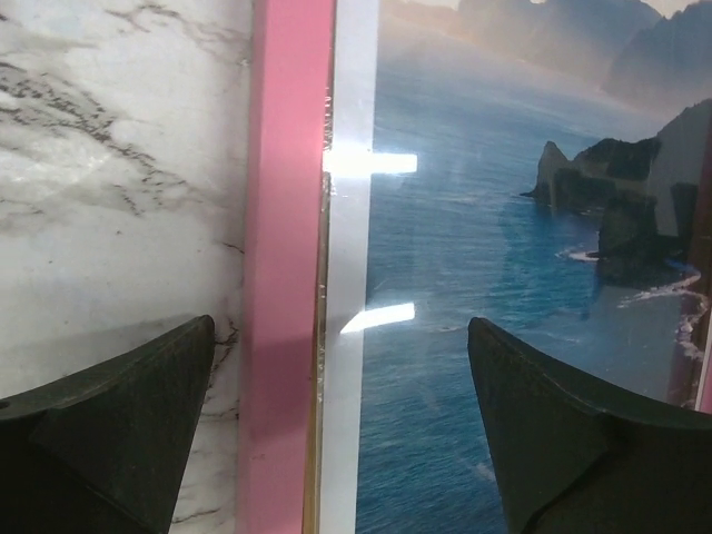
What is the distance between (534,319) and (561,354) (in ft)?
0.100

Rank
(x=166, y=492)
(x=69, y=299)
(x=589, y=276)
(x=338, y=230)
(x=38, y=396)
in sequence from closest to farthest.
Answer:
(x=38, y=396) → (x=166, y=492) → (x=69, y=299) → (x=338, y=230) → (x=589, y=276)

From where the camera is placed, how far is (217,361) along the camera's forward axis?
15.5 cm

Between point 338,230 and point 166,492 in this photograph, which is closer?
point 166,492

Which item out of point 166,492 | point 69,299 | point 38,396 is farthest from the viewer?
point 69,299

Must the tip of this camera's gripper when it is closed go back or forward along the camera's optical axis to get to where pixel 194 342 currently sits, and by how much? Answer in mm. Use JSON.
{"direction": "back", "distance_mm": 18}

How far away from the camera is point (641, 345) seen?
26.2cm

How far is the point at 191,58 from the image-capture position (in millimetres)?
138

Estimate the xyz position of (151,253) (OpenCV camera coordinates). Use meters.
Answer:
(-0.068, -0.006, 0.141)

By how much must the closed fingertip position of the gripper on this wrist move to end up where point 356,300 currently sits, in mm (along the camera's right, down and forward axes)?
(5, -8, 22)

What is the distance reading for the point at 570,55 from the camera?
201 mm

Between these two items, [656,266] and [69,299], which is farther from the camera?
[656,266]

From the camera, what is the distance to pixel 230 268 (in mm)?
152

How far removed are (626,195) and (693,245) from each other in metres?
0.079

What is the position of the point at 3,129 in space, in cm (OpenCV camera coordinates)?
(-9.9, -4.0, 12.0)

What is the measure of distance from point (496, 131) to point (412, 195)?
0.051 m

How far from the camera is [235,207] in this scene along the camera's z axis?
150 mm

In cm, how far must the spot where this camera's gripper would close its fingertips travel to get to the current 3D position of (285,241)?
3.5

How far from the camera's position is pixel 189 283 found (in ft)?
0.483

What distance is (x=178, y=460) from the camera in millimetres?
120

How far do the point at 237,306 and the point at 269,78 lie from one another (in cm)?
7.8

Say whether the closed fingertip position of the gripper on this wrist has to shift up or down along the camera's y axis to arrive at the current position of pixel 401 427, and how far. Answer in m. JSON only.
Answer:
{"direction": "down", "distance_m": 0.049}

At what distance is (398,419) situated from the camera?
7.41 inches

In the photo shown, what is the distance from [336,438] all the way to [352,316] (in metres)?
0.051

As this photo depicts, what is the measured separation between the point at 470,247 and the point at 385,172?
2.07 inches

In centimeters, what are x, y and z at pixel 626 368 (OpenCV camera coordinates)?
(16.0, 5.8, 25.8)

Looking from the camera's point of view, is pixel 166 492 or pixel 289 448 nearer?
pixel 166 492
